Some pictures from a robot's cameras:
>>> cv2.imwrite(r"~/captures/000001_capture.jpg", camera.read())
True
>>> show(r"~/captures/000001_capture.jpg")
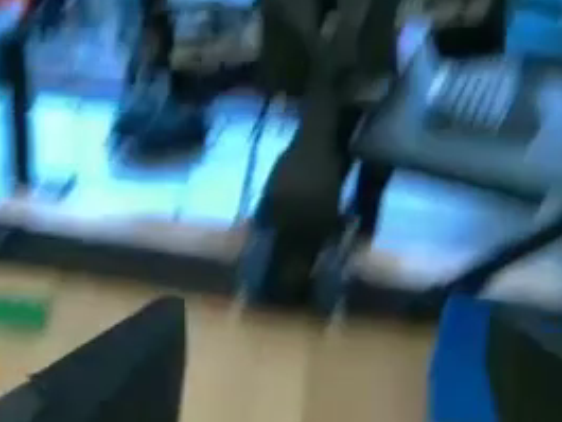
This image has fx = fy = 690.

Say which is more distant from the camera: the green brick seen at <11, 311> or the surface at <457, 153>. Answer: the surface at <457, 153>
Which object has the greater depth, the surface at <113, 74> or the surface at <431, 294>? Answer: the surface at <113, 74>
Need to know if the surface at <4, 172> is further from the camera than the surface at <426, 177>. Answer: yes
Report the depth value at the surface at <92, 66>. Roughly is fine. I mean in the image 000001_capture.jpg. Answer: 347 cm
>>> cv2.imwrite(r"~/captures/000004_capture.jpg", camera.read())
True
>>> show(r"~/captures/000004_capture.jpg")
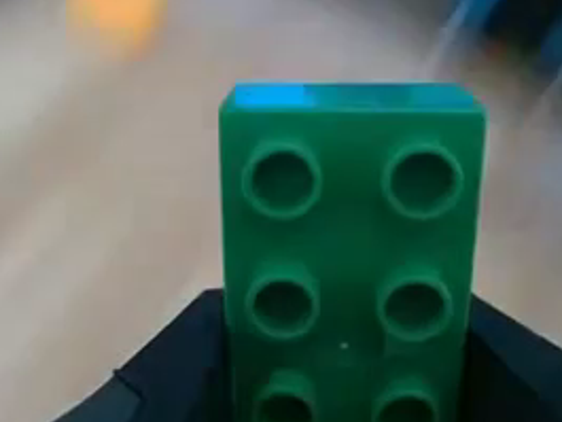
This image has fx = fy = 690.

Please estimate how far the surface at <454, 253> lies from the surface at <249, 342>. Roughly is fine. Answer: 3 cm
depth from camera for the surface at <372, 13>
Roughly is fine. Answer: 58 cm
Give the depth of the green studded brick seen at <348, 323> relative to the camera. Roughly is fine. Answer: 9 cm
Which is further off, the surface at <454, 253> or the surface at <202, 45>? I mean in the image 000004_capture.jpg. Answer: the surface at <202, 45>
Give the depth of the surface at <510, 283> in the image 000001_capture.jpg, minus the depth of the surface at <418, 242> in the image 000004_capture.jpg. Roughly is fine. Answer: 75 cm
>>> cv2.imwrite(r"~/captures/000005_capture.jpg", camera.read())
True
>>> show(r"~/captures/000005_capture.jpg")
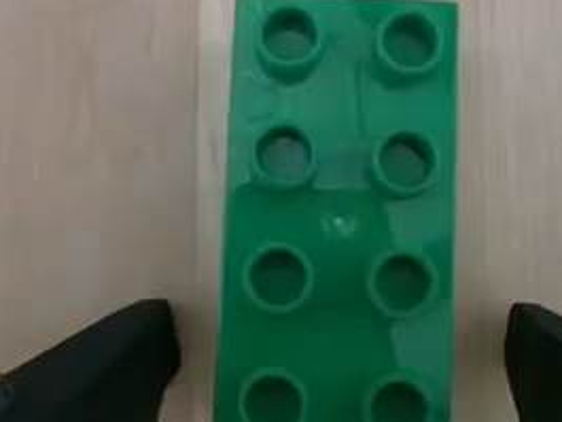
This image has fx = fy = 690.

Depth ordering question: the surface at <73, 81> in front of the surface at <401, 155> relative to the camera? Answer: no
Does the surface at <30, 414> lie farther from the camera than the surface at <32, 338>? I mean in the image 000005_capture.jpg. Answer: no
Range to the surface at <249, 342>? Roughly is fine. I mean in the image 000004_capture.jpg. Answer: 9 cm
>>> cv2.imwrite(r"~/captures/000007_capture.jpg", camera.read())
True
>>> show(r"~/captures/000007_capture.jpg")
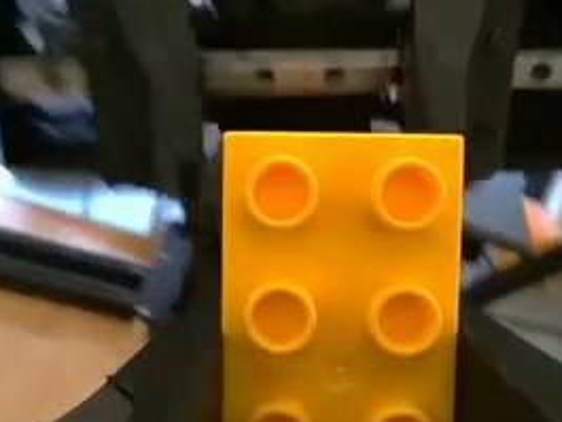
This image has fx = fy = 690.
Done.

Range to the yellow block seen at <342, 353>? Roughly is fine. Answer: 9 cm
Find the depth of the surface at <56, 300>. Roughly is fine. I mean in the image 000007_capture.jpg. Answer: 61 cm
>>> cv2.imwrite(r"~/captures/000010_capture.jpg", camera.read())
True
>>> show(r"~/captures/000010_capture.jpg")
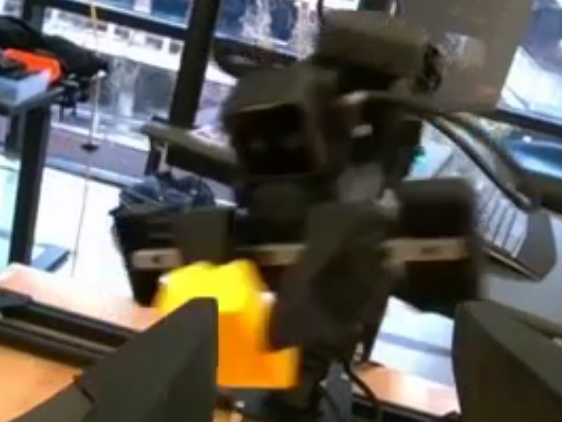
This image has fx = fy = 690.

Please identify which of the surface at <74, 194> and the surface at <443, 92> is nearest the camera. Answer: the surface at <443, 92>
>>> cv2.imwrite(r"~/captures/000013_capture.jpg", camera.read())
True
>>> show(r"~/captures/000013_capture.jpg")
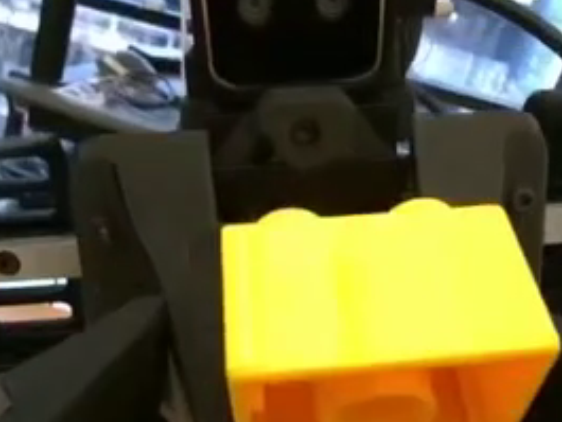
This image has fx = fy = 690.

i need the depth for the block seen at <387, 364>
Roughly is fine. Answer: 7 cm
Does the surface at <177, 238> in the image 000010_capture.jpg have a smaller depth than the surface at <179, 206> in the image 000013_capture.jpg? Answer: no
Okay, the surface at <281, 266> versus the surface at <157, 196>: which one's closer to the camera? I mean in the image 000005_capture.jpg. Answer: the surface at <281, 266>
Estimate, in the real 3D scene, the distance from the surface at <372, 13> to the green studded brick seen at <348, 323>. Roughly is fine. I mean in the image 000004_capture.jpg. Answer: 53 cm
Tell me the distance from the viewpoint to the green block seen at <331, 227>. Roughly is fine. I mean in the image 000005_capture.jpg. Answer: 9 cm
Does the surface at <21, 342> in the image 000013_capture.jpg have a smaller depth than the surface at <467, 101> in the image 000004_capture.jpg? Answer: no
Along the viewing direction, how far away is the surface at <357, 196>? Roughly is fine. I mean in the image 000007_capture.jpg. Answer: 9 cm
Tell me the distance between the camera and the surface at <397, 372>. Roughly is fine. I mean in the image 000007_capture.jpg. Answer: 9 cm
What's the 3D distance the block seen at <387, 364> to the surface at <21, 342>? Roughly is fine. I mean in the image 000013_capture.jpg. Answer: 14 cm
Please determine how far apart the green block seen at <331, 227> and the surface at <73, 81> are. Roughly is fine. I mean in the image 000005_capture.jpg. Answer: 5 cm
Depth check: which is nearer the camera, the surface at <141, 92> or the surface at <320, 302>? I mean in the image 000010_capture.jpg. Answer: the surface at <320, 302>
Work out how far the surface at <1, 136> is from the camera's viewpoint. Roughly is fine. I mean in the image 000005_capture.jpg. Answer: 12 cm
